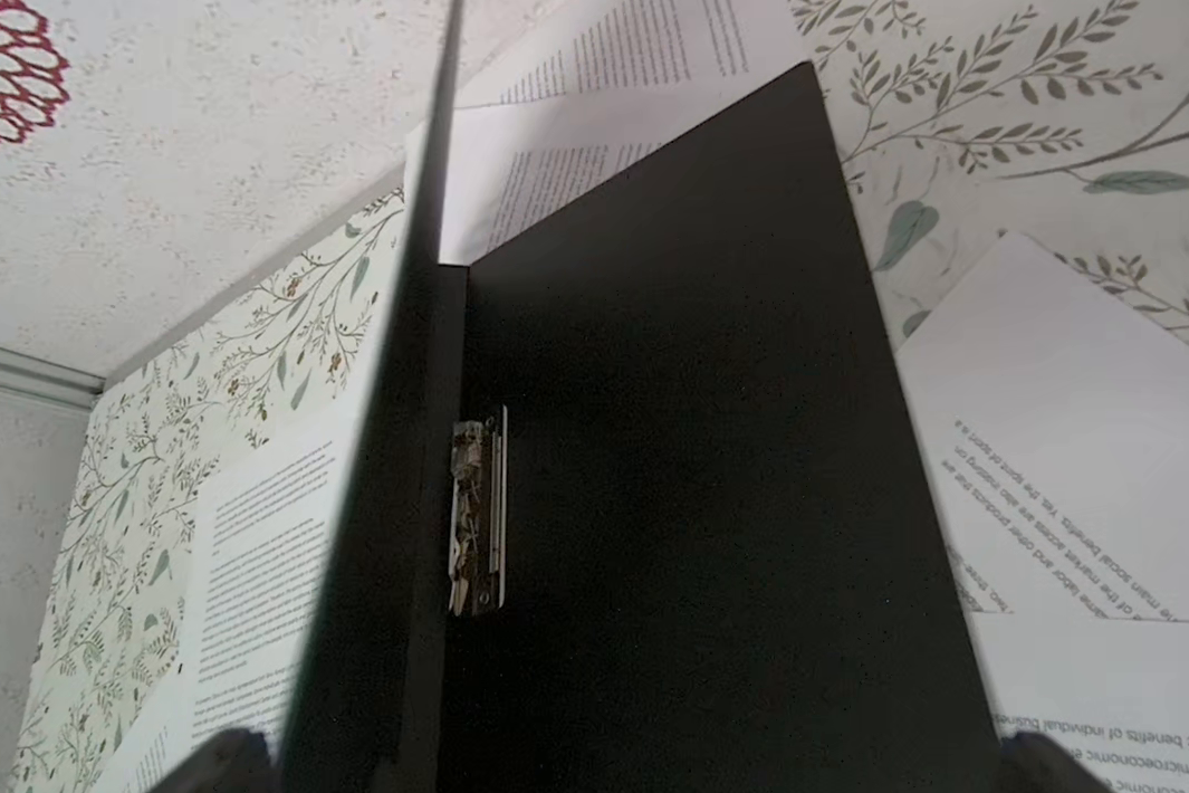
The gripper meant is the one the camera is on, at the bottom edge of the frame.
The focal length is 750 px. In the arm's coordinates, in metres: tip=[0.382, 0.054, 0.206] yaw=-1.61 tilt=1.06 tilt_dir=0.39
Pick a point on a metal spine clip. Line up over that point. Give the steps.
Metal spine clip: pixel (481, 515)
Going straight down, the gripper lands at: (992, 746)
Gap right in the image ~ -0.224 m
Gap up in the image ~ 0.100 m
Image right, in the arm's axes = (cos(yaw), sin(yaw)) = (cos(-1.61), sin(-1.61)) = (-0.039, -0.999)
Image up, in the arm's axes = (-sin(yaw), cos(yaw)) = (0.999, -0.039)
Move = gap right * image right + gap up * image up = -0.224 * (-0.039, -0.999) + 0.100 * (0.999, -0.039) = (0.109, 0.220) m
Target = tip + move = (0.382, 0.054) + (0.109, 0.220) = (0.491, 0.274) m
Length of the move = sqrt(0.109**2 + 0.220**2) = 0.246 m
Lined up before moving (within 0.02 m)? 0.246 >= 0.02, so no
